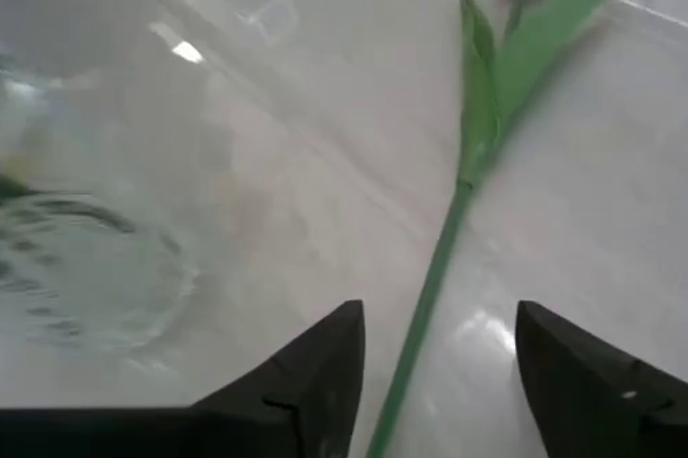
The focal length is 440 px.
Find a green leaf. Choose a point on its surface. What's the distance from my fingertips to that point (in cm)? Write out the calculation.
Where the fingertips would meet: pixel (443, 323), depth ≈ 10.9 cm
Green leaf: pixel (551, 22), depth ≈ 19.1 cm
Ahead = object depth - fingertip depth = 19.1 - 10.9 = 8.2 cm
Right of the fingertips ≈ 5.5 cm
Down from the fingertips ≈ -11.8 cm
Straight-line distance = √(ahead² + right² + down²) = √(8.2² + 5.5² + (-11.8)²) = 15.4 cm
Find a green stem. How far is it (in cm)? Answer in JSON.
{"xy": [418, 328], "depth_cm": 14.3}
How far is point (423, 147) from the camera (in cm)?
18.1
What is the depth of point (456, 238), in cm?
15.7
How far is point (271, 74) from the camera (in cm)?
22.5
